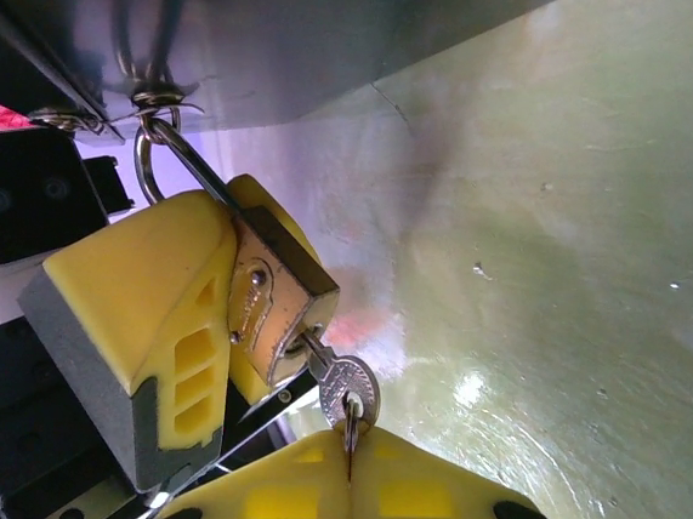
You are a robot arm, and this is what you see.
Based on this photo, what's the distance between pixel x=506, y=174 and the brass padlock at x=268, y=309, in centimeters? 5.2
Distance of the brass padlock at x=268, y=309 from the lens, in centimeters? 9.3
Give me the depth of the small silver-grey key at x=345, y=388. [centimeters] 9.1
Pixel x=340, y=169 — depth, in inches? 6.6
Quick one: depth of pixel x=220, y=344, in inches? 4.1
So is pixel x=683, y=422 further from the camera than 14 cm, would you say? no
